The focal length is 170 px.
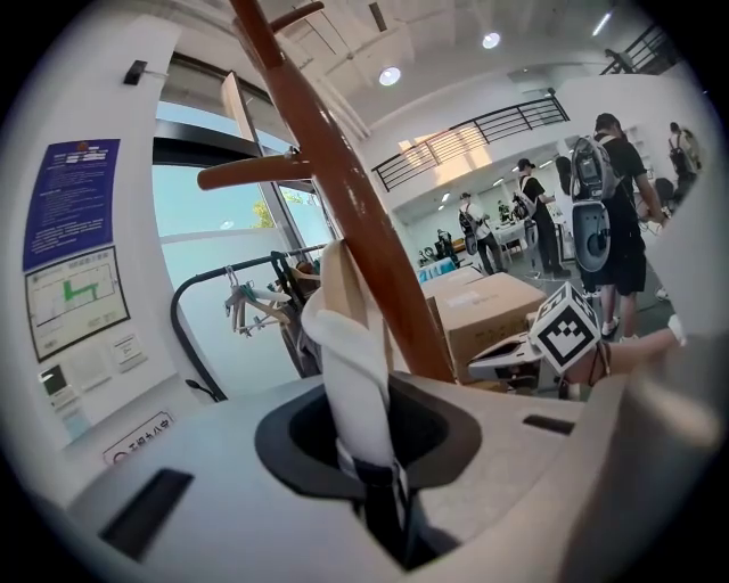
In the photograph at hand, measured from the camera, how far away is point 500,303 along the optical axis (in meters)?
0.50

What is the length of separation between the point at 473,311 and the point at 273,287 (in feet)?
2.71

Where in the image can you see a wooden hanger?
(343,286)

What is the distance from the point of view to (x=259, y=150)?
1.10m

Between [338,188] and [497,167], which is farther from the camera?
[497,167]

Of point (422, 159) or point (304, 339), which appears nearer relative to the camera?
point (304, 339)

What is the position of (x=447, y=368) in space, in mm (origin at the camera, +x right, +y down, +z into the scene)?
(68, 63, 122)

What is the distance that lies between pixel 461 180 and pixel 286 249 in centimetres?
508.2

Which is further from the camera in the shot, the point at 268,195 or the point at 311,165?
the point at 268,195

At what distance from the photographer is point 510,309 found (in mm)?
439

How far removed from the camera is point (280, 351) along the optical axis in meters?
0.87

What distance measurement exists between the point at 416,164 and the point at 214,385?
5.58 meters

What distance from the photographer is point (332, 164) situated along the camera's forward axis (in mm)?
100

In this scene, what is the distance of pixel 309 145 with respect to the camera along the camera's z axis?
0.318 feet

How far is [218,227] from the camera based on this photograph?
82.3cm

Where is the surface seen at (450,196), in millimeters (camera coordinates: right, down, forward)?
(2573, -2711, 4331)

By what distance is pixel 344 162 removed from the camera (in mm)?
100

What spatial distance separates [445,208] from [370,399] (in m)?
5.68
